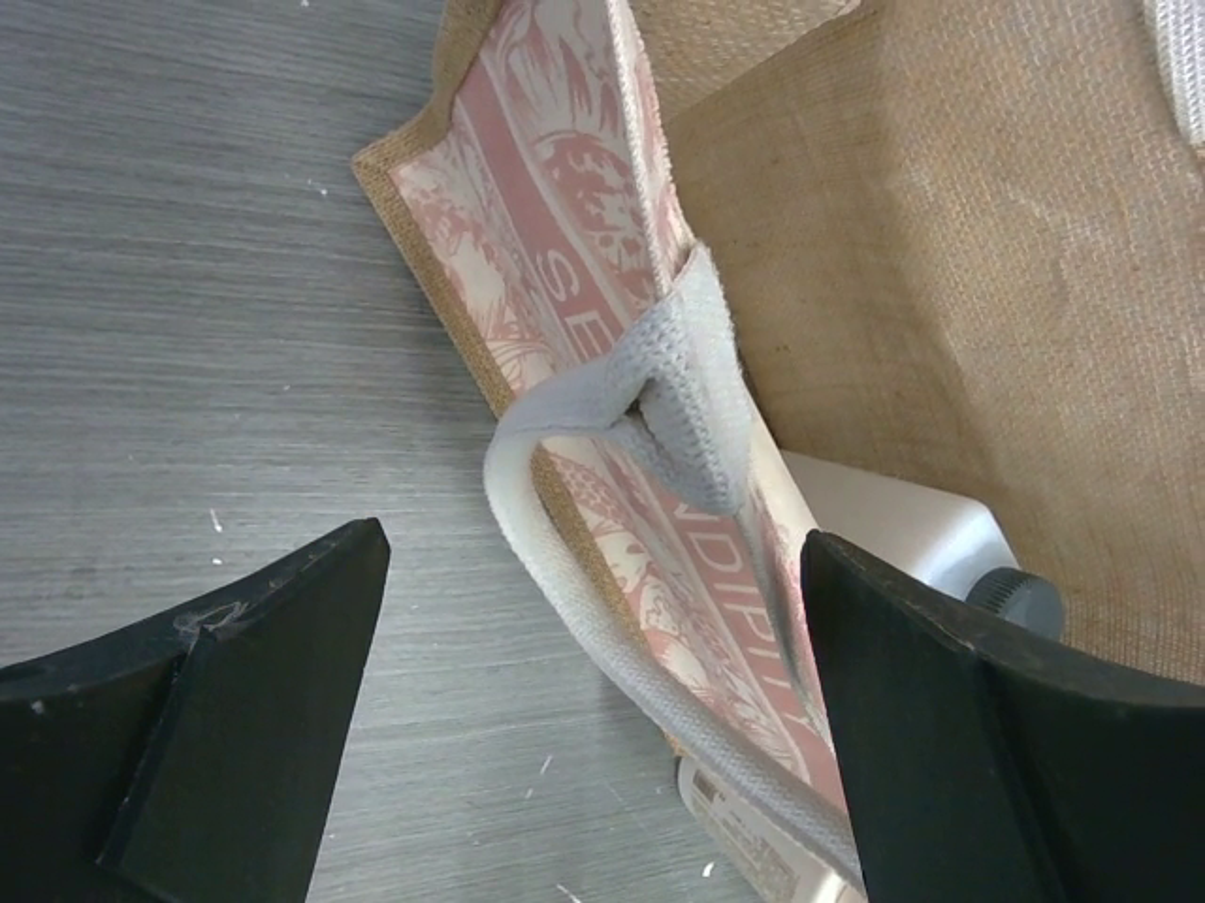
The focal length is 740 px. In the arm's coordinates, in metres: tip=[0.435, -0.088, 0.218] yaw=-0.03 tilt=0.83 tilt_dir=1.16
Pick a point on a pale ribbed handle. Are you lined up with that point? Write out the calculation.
Pale ribbed handle: pixel (678, 348)
Where the gripper would land if lowered straight down: (426, 438)
Gap right in the picture ~ -0.005 m, ignoring height (the point only appears right of the landing spot because of the viewpoint)
Gap up in the picture ~ 0.037 m
Picture right, in the arm's axes = (cos(yaw), sin(yaw)) = (cos(-0.03), sin(-0.03)) = (1.000, -0.030)
Picture up, in the arm's axes = (-sin(yaw), cos(yaw)) = (0.030, 1.000)
Move = gap right * picture right + gap up * picture up = -0.005 * (1.000, -0.030) + 0.037 * (0.030, 1.000) = (-0.004, 0.037) m
Target = tip + move = (0.435, -0.088) + (-0.004, 0.037) = (0.431, -0.051) m
Distance to move = sqrt((-0.004)**2 + 0.037**2) = 0.037 m
Lined up (within 0.02 m)? 0.037 >= 0.02, so no
